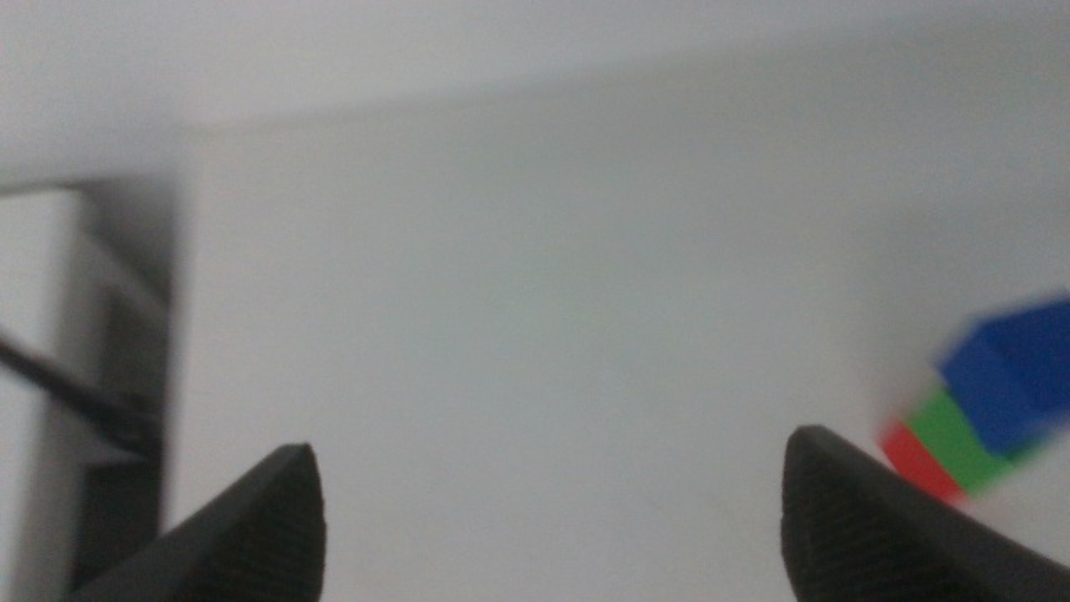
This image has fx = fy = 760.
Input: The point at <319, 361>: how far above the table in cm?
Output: 0.0 cm
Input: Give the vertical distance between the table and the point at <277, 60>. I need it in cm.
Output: 7.5 cm
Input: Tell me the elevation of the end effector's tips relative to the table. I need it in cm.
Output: 35.6 cm
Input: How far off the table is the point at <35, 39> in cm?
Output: 12.3 cm
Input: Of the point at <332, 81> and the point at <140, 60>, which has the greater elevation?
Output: the point at <140, 60>
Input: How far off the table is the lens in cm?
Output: 47.5 cm
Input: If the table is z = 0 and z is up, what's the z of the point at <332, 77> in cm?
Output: 5.1 cm
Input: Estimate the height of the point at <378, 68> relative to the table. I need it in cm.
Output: 5.3 cm
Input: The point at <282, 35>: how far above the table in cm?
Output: 9.7 cm
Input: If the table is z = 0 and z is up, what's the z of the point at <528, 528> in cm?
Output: 0.0 cm
